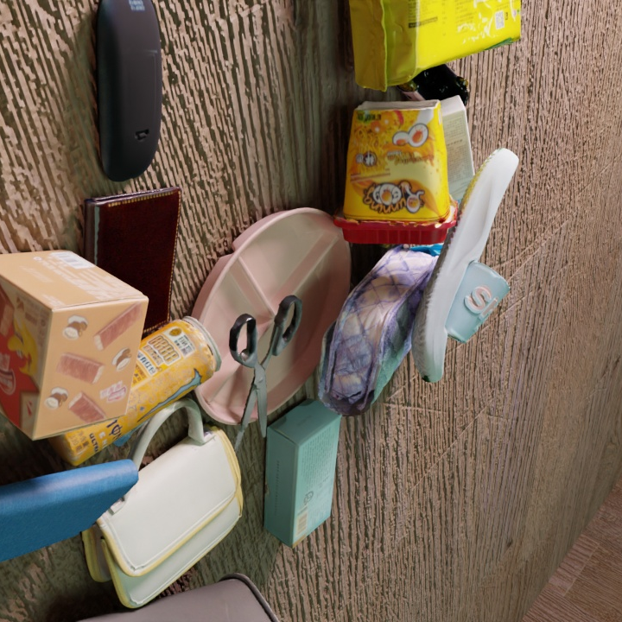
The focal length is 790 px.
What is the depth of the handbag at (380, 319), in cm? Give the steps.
Edge pixels: (440, 244), (338, 413)
True span ≈ 21.8 cm
Span in the image = √((440 − 338)² + (413 − 244)²) = 197 px
Distance = focal length × true span ÷ span in the image = 790 × 21.8 ÷ 197 = 87.4 cm
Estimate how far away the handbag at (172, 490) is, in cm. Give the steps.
Edge pixels: (90, 575), (228, 437)
True span ≈ 18.4 cm
Span in the image = √((228 − 90)² + (575 − 437)²) = 195 px
Distance = focal length × true span ÷ span in the image = 790 × 18.4 ÷ 195 = 74.5 cm
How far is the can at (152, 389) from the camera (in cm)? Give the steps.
Edge pixels: (55, 450), (209, 333)
True span ≈ 15.6 cm
Span in the image = √((209 − 55)² + (450 − 333)²) = 193 px
Distance = focal length × true span ÷ span in the image = 790 × 15.6 ÷ 193 = 63.9 cm
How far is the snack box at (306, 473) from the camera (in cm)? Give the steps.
Edge pixels: (306, 400), (292, 546)
True span ≈ 17.5 cm
Span in the image = √((306 − 292)² + (546 − 400)²) = 147 px
Distance = focal length × true span ÷ span in the image = 790 × 17.5 ÷ 147 = 94.0 cm
